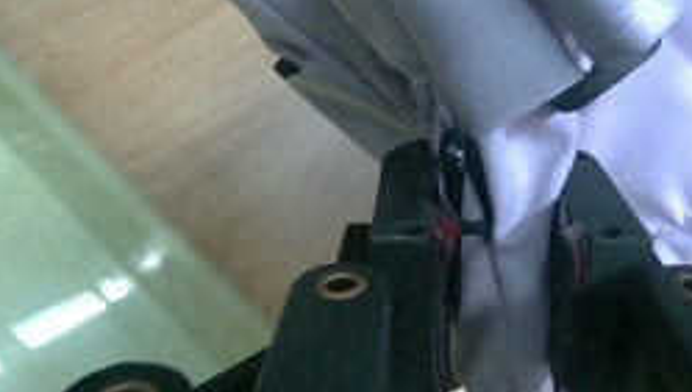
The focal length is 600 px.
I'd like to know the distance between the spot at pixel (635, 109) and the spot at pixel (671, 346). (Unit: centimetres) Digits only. 6.1
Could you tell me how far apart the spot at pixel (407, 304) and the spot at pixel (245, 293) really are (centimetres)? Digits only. 19.4
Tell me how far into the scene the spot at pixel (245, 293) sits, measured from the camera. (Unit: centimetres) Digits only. 26.3
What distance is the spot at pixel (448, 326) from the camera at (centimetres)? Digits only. 8.8
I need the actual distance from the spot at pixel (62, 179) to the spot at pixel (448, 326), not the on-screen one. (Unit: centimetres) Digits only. 20.8
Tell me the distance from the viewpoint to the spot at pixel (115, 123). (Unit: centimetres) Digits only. 28.9
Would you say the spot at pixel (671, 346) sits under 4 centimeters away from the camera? Nope.
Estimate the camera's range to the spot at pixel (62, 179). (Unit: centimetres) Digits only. 25.2
